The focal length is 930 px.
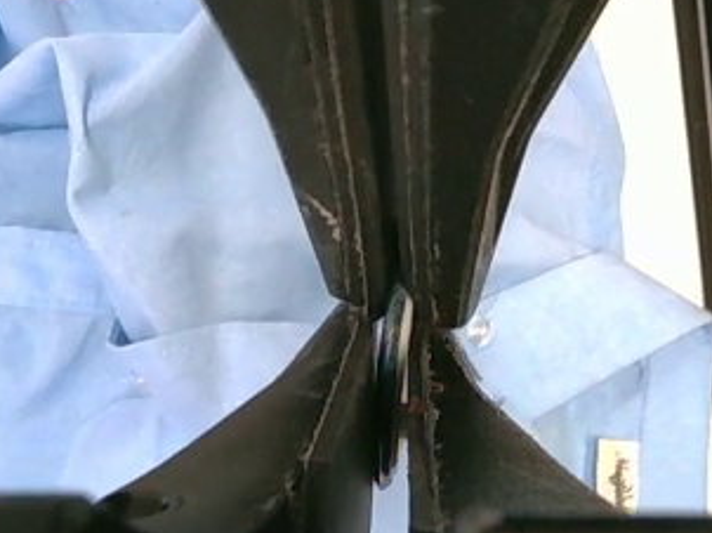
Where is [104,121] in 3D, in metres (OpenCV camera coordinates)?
(-0.072, -0.042, 0.272)

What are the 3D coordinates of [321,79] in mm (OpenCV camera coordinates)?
(-3, -20, 98)

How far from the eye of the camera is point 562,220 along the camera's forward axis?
1.233 ft

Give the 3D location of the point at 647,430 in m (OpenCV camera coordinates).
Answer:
(0.118, 0.066, 0.369)

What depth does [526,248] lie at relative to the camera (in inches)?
13.78

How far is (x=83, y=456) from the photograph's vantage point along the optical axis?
0.34 meters

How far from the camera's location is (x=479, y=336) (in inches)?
13.46

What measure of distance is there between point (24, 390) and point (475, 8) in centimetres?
29.4

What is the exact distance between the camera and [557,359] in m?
0.35

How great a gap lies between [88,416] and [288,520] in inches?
11.31

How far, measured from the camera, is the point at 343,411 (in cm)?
10.1

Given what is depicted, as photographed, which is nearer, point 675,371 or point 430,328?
point 430,328

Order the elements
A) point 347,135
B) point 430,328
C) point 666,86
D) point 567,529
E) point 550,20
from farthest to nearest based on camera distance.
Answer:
point 666,86
point 430,328
point 347,135
point 550,20
point 567,529

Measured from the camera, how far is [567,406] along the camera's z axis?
364 mm

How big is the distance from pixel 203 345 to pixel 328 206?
0.517 ft

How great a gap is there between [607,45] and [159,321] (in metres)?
0.26

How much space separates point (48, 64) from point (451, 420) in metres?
0.23

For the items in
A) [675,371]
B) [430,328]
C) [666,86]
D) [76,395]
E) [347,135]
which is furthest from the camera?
[666,86]

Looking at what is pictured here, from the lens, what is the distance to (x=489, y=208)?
109mm

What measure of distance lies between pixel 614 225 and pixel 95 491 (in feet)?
0.75

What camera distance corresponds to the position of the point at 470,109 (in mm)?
94

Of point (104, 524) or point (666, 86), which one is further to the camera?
point (666, 86)

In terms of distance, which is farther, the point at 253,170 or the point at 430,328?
the point at 253,170
